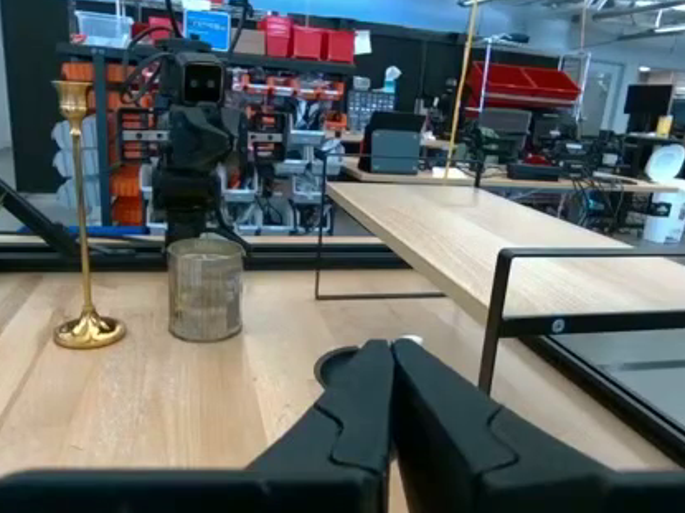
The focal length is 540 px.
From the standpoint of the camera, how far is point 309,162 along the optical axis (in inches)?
97.47

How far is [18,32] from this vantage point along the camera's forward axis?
134.98 inches

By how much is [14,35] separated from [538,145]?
3.40m

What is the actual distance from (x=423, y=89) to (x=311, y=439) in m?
4.98

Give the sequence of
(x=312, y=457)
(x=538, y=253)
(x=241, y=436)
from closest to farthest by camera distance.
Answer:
(x=312, y=457) → (x=538, y=253) → (x=241, y=436)

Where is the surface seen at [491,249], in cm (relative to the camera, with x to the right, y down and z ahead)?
(11.0, -0.5, 39.9)

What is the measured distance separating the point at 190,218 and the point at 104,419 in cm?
36.0

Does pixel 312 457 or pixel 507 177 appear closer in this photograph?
pixel 312 457

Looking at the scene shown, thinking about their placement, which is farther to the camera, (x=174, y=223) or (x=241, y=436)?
(x=174, y=223)

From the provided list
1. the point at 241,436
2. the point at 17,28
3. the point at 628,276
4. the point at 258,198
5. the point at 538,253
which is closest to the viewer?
the point at 538,253

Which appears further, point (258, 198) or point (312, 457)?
point (258, 198)

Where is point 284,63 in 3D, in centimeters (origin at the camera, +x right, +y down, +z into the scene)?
(-24.4, -81.0, 226.7)

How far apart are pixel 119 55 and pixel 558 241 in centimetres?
255.3

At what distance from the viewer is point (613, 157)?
3258mm

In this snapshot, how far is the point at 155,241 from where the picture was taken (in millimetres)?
773

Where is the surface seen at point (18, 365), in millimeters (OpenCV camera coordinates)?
(-287, 97, 466)

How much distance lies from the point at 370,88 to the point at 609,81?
2183 mm

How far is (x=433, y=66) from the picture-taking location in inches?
186.33

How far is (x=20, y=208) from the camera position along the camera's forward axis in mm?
656

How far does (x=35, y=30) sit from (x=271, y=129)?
2162mm

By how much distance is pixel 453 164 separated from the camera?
2.96 meters

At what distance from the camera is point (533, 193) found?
2.90 meters

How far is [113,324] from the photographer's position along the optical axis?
547mm
